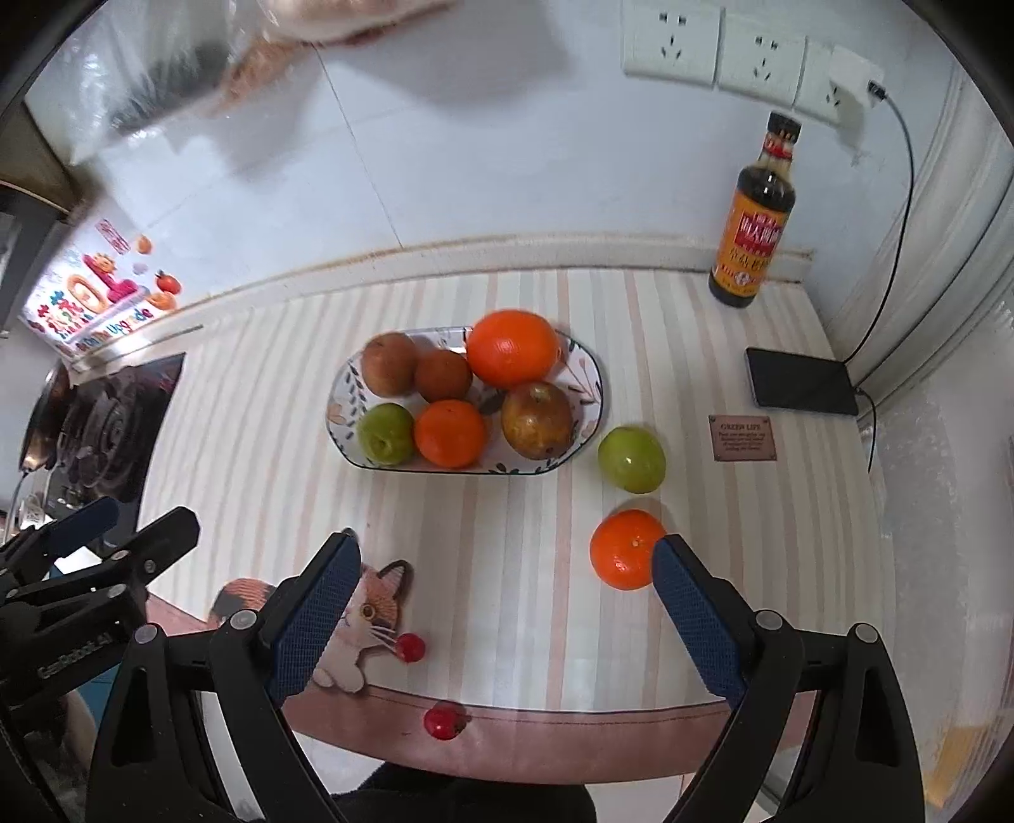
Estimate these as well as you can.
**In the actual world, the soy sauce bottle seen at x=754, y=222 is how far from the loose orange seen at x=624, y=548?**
33.6 cm

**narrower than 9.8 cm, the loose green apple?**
yes

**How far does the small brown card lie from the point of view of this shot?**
34.1 cm

